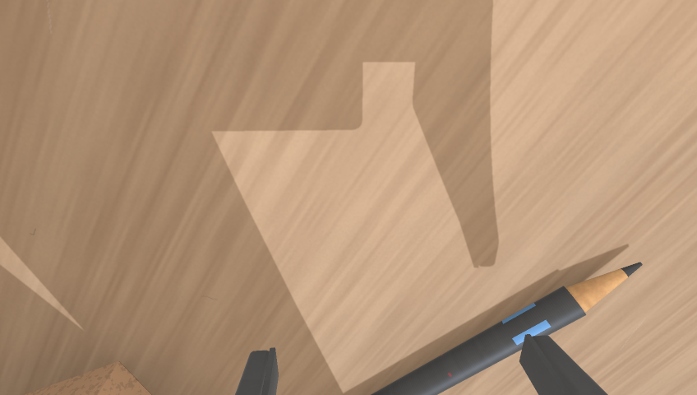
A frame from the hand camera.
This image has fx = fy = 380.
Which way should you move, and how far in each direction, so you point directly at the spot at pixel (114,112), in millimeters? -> Left by 66 mm, then up by 56 mm.
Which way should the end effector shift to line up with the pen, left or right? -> Right.
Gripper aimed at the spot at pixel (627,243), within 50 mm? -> No.
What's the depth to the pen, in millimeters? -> About 111 mm.
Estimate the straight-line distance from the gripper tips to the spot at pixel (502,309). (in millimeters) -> About 43 mm.
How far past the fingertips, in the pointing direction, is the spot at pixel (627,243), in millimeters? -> About 20 mm.
